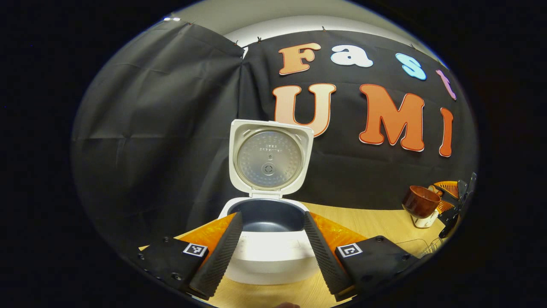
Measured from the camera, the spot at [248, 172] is 15.9 inches away.
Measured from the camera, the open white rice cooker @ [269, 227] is 15.0 inches away.
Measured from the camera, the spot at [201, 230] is 3.8 inches away.
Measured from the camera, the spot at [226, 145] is 30.0 inches away.
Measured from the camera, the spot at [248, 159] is 15.5 inches away.
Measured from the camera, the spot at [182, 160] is 22.0 inches away.
